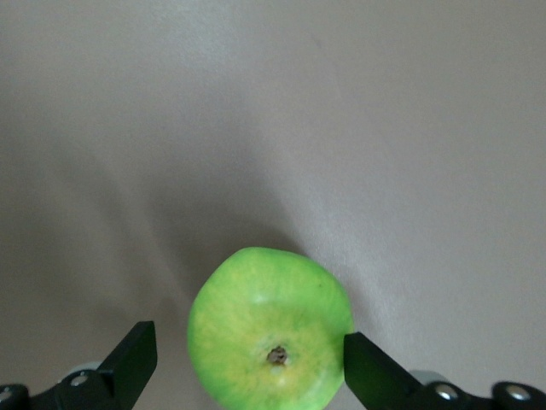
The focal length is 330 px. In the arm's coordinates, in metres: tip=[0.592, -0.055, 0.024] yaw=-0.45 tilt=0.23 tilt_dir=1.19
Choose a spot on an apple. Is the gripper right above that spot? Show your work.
Apple: at (270, 322)
Where the gripper would land: (253, 326)
Offset right in the picture ≈ 0.010 m
Offset up in the picture ≈ 0.010 m
Picture right, in the arm's axes = (cos(yaw), sin(yaw)) = (cos(-0.45), sin(-0.45)) = (0.900, -0.435)
Picture up, in the arm's axes = (-sin(yaw), cos(yaw)) = (0.435, 0.900)
Move = offset right · picture right + offset up · picture up = 0.010 · (0.900, -0.435) + 0.010 · (0.435, 0.900) = (0.013, 0.005) m
Target = tip + move = (0.592, -0.055) + (0.013, 0.005) = (0.605, -0.050) m
Length of the move = √(0.013² + 0.005²) = 0.014 m
Lined up (within 0.02 m)? 0.014 < 0.02, so yes
